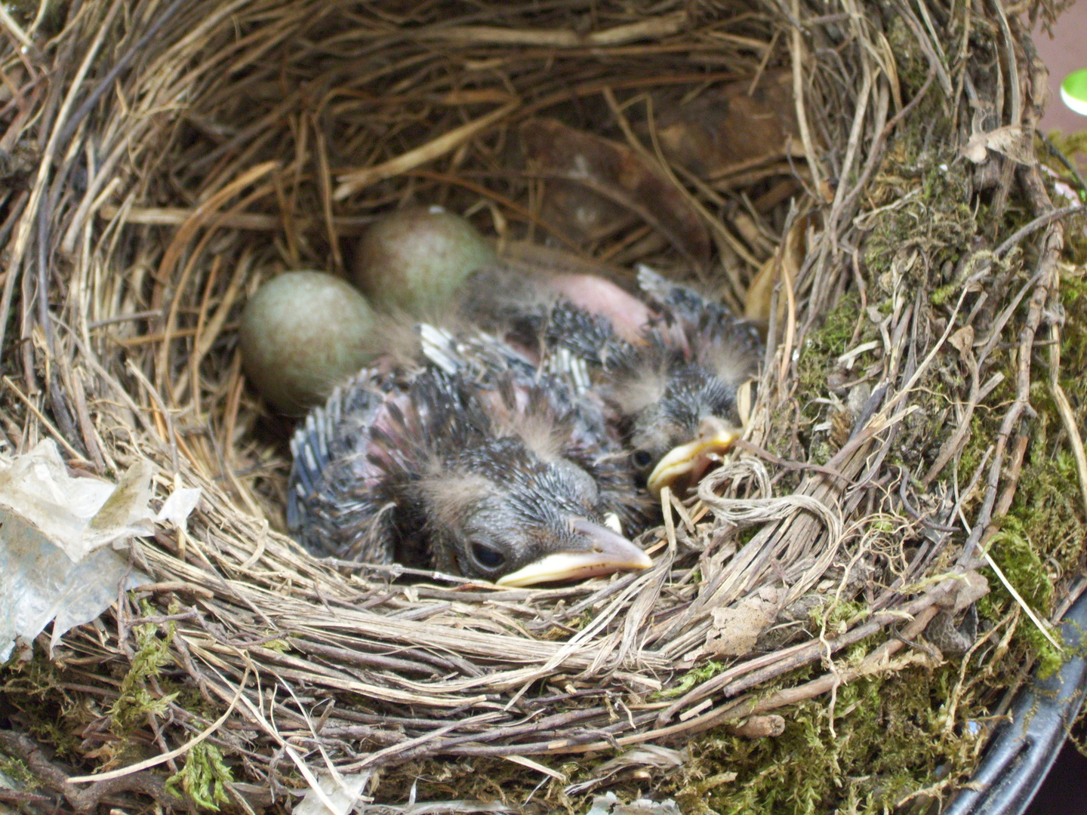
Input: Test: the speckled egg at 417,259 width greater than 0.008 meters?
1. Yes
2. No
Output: 1
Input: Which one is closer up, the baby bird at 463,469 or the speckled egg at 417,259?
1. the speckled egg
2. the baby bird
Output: 2
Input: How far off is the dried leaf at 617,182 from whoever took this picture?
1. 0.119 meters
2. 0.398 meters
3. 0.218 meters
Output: 3
